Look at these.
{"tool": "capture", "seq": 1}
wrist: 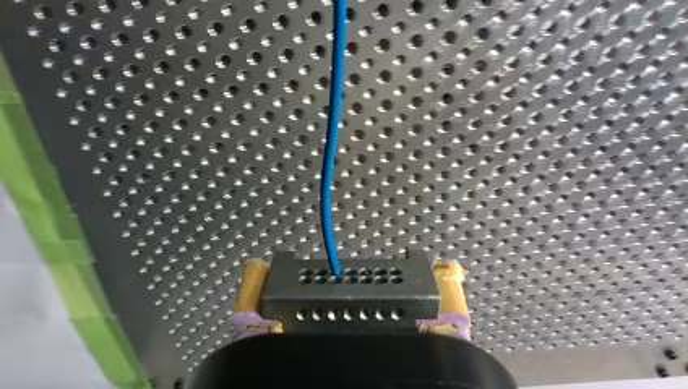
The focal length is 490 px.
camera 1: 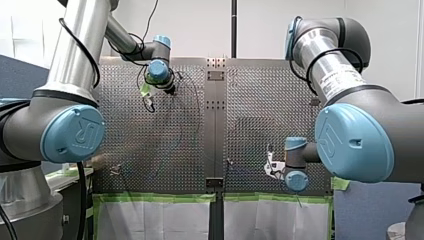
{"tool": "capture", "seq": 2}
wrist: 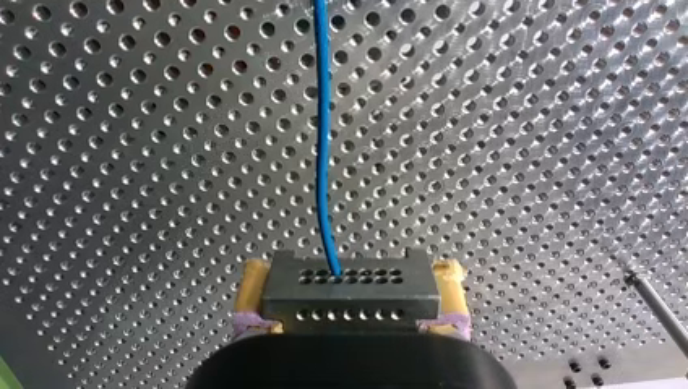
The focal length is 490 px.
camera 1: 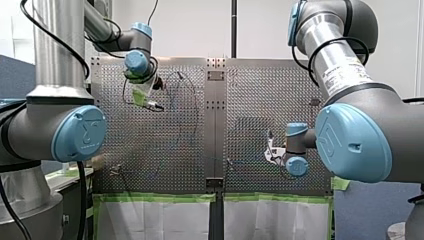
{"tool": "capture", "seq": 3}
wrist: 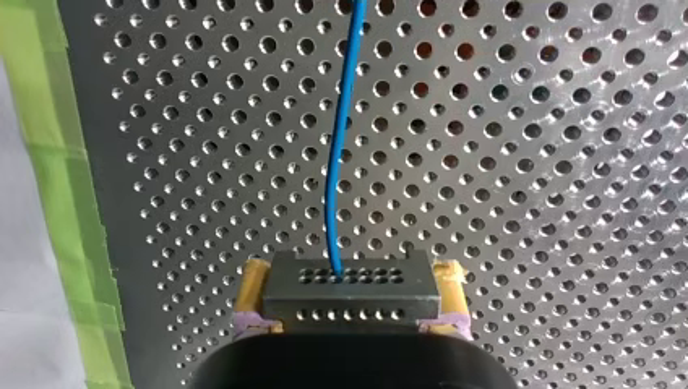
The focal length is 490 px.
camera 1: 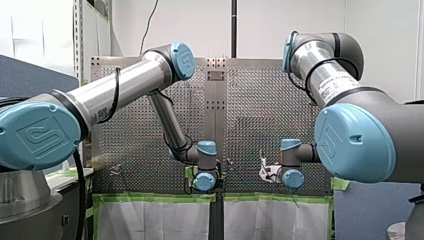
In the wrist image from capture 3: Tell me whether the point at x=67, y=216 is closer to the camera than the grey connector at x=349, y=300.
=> no
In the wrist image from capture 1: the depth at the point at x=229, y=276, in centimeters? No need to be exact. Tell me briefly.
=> The point at x=229, y=276 sits about 42 centimeters away.
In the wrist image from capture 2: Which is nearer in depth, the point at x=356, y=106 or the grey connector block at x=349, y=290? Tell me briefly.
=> That would be the grey connector block at x=349, y=290.
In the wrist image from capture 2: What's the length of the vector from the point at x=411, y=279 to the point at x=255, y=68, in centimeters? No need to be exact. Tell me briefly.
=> approx 21 centimeters
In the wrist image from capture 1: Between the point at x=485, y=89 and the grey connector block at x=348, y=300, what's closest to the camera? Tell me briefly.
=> The grey connector block at x=348, y=300, by the look of it.
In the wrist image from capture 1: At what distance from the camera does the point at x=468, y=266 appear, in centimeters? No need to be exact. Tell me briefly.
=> 41 centimeters from the camera.
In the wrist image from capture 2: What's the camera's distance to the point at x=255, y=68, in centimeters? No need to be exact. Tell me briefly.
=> Around 29 centimeters.
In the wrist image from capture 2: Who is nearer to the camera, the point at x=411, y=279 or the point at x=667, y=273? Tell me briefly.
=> the point at x=411, y=279
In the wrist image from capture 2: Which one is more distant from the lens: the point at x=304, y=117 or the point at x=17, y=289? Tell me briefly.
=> The point at x=17, y=289.
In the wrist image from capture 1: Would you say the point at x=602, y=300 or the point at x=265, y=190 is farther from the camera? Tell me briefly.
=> My answer is the point at x=602, y=300.
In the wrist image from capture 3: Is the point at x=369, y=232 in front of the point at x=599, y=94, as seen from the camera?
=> no
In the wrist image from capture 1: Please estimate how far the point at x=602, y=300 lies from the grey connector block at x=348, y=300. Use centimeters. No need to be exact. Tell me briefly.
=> 40 centimeters
